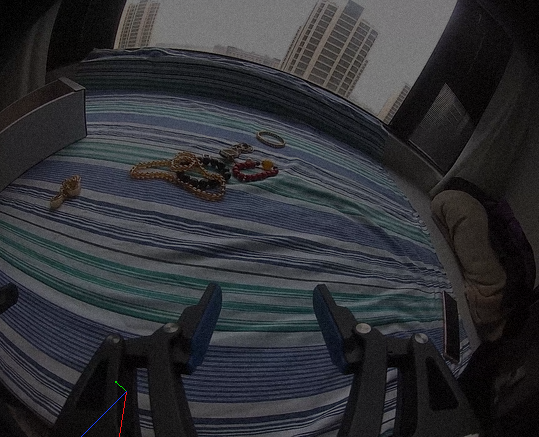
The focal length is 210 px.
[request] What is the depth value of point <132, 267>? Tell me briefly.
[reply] 16.2 cm or so.
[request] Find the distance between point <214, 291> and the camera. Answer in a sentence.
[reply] The depth is 10.7 cm.
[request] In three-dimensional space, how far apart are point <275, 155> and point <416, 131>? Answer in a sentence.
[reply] I get 89.4 cm.
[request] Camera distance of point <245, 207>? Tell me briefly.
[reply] About 26.0 cm from the camera.
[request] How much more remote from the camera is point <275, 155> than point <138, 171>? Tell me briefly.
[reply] By about 14.2 cm.
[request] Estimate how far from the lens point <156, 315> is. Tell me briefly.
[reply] 14.6 cm from the camera.
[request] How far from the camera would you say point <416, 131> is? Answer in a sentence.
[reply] That's 73.9 cm.
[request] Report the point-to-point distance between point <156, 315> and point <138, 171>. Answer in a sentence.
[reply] It's about 19.6 cm.
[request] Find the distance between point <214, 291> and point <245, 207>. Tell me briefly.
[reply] About 16.6 cm apart.
